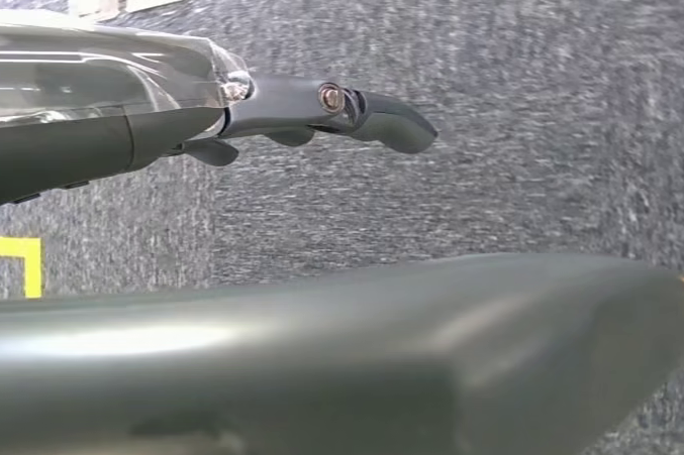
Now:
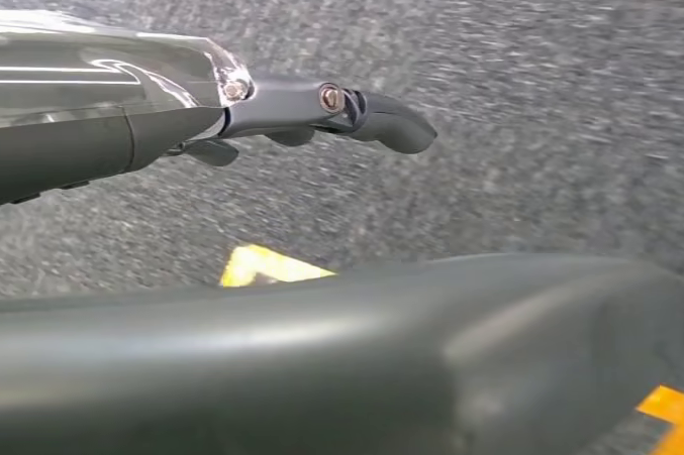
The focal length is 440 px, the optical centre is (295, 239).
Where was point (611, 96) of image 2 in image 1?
[673, 128]
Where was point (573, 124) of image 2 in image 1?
[627, 156]
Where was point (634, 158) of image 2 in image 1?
out of view
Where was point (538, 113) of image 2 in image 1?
[588, 142]
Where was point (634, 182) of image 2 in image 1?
out of view
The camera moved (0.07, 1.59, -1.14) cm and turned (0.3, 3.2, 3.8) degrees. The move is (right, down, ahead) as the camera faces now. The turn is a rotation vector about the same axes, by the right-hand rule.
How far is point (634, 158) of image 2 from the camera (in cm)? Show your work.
Same point in image 1: out of view, so can't triangulate
Depth by eye ≈ 30.8 cm
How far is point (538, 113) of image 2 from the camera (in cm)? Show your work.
Same point in image 1: (588, 142)
Lens distortion: small
Without the rotation = (588, 142) rotated by (-0.3, -3.2, -3.8) degrees = (547, 130)
Shift in y = 130 − 113 = 17 px
Pixels from centre = 130 − 239 = -109 px
Depth = (focal length × move down − pixels from centre × move ahead) / shift = (440 × 1.59 − (-109) × (-1.14)) / 17 = (699.6 − 124.26) / 17 = 575.34 / 17 = 33.8 cm
